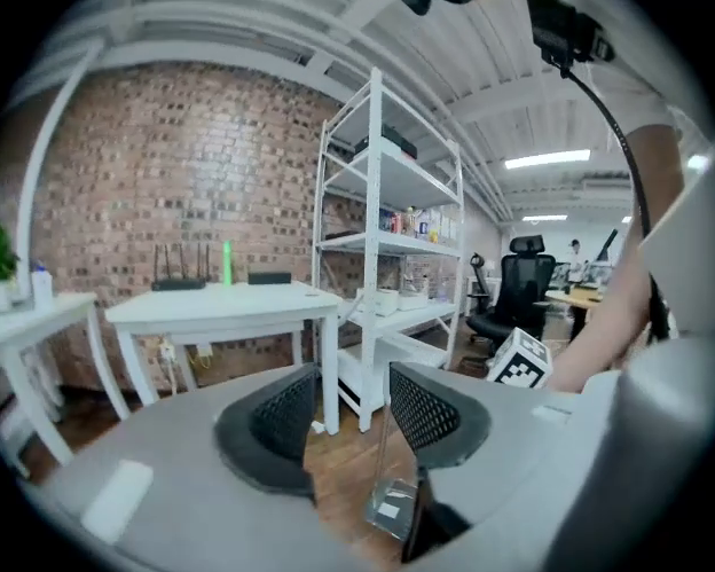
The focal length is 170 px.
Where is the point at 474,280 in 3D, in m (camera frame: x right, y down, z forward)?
(2.087, -0.088, 2.732)

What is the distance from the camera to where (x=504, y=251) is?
4.314m

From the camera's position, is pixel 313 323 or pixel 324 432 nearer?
pixel 324 432

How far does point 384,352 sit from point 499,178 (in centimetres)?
447.1

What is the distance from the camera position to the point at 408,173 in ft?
2.656

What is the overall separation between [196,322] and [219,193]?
0.793 metres

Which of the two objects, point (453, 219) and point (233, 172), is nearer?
point (233, 172)

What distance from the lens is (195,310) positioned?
37.4 cm

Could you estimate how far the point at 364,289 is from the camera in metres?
0.693

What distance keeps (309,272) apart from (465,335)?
2264mm

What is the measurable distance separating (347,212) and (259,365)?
49.89 inches

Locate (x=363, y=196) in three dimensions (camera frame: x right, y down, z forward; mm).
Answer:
(52, -713, 1273)

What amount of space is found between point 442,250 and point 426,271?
1.055 meters

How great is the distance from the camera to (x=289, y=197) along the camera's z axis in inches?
39.05

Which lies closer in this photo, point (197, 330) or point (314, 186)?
point (197, 330)

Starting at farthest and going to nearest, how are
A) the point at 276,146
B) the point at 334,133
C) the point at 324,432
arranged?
the point at 334,133
the point at 276,146
the point at 324,432

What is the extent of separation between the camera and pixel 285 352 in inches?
43.52

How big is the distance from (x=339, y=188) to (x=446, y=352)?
5.059 feet

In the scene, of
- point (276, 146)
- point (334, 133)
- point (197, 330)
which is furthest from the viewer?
point (334, 133)

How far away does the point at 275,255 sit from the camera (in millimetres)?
1001

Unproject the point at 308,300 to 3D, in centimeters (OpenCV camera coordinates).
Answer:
(-17.0, 5.3, 58.7)

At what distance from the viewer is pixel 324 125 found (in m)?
0.973

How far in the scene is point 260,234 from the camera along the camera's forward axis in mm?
926
